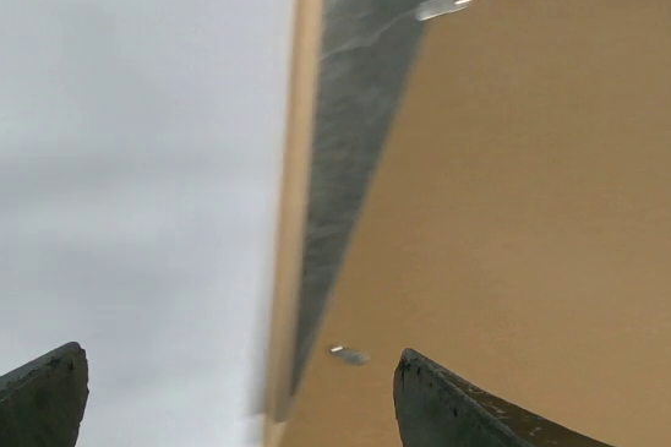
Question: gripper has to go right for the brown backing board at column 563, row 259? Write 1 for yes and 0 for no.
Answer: 1

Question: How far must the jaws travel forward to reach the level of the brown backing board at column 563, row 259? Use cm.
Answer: 11.5 centimetres

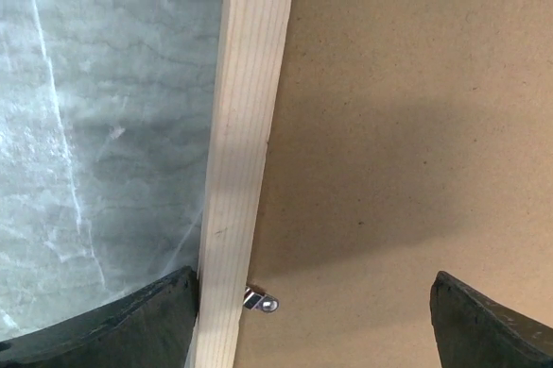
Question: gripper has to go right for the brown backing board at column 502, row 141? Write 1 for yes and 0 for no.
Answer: 1

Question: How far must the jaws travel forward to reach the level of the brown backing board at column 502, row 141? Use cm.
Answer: 4.9 centimetres

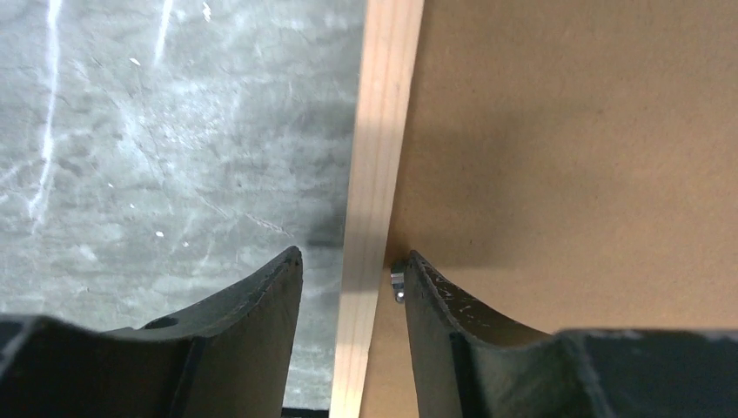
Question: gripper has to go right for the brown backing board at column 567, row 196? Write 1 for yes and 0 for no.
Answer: 1

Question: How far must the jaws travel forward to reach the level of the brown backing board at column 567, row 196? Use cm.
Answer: 1.7 centimetres

